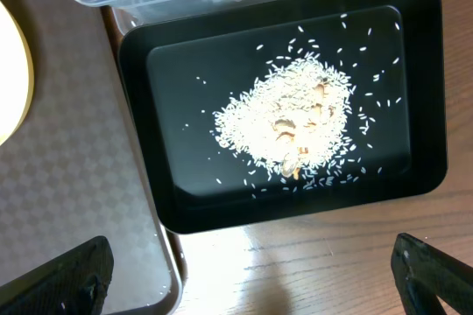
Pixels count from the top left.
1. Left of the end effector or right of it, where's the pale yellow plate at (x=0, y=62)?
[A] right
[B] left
[B] left
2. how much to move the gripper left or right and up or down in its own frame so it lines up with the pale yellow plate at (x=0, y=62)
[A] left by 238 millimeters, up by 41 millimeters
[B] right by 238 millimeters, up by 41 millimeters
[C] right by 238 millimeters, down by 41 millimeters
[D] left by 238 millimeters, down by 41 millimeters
[A] left by 238 millimeters, up by 41 millimeters
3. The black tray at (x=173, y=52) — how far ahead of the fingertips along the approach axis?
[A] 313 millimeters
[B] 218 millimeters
[B] 218 millimeters
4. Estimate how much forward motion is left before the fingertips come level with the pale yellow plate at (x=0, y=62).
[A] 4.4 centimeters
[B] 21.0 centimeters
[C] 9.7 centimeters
[B] 21.0 centimeters
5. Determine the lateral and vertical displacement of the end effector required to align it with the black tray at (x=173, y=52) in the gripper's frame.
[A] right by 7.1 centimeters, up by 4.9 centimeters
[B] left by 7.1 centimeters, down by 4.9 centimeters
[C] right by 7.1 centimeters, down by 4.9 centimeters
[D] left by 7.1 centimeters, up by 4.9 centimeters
[D] left by 7.1 centimeters, up by 4.9 centimeters
